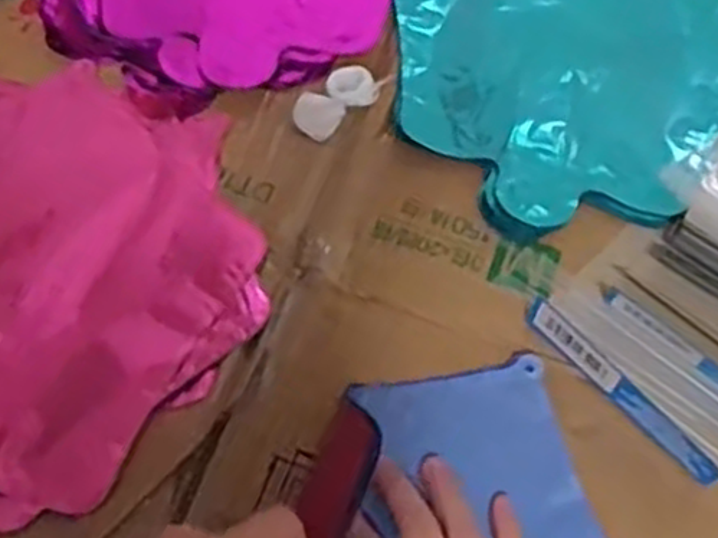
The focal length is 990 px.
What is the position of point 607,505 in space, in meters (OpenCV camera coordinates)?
(0.117, 0.111, 0.472)

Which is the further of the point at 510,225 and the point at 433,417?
the point at 510,225

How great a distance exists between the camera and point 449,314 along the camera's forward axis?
50.6cm

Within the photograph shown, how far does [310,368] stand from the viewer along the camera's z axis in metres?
0.489

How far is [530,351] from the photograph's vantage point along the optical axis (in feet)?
1.606

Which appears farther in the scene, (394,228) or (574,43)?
(574,43)

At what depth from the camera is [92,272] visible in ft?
1.624

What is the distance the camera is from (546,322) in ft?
1.597

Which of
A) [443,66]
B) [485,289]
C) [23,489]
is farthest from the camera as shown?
[443,66]

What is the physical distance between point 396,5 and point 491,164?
4.91 inches

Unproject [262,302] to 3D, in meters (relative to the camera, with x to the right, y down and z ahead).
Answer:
(-0.049, 0.017, 0.498)

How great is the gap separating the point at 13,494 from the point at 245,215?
17.7cm

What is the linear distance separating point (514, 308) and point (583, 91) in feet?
0.480

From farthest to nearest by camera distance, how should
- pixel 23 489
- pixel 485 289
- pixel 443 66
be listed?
pixel 443 66 → pixel 485 289 → pixel 23 489

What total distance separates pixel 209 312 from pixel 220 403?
45 mm

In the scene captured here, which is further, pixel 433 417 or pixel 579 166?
pixel 579 166

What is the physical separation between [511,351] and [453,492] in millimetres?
80

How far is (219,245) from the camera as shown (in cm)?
50.6

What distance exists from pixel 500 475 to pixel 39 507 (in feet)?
0.693

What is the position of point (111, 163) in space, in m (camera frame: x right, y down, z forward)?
(-0.134, -0.057, 0.529)

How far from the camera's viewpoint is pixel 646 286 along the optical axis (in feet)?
1.697

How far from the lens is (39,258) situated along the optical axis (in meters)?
0.499

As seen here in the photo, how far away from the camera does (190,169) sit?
0.532 metres
